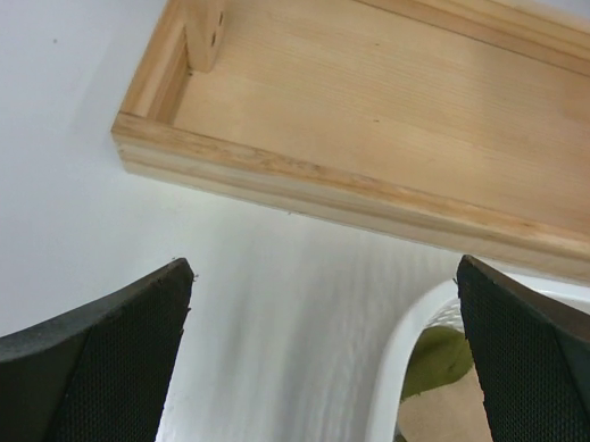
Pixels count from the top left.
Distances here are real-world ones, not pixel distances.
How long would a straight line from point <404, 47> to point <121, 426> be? 38.3 cm
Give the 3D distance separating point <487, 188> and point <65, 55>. 34.5 cm
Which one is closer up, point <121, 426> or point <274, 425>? point <121, 426>
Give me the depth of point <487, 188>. 35.8 cm
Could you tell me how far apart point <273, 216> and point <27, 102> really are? 19.0 cm
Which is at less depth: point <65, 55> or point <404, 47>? point <65, 55>
